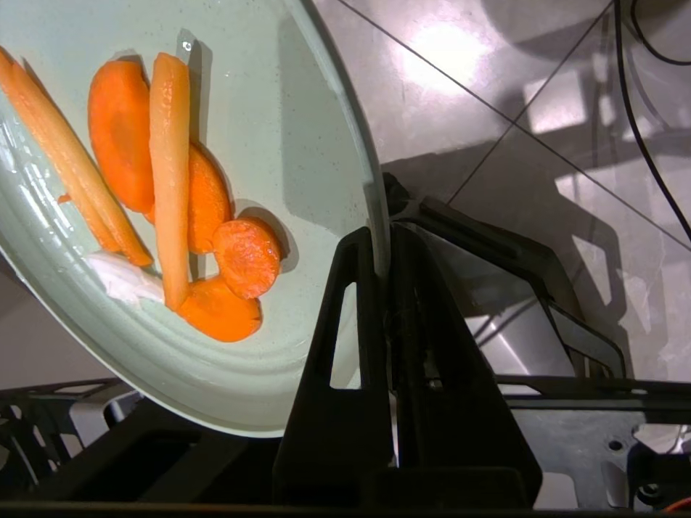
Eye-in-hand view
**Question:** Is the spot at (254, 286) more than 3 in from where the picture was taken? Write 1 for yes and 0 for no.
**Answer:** 1

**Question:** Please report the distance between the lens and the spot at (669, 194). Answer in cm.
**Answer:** 63.9 cm

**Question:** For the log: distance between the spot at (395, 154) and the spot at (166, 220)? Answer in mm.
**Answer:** 634 mm

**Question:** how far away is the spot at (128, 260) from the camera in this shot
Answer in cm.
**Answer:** 18.6 cm

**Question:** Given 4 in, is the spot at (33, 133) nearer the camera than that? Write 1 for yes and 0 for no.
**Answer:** 0

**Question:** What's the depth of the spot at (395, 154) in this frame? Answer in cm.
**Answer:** 75.1 cm

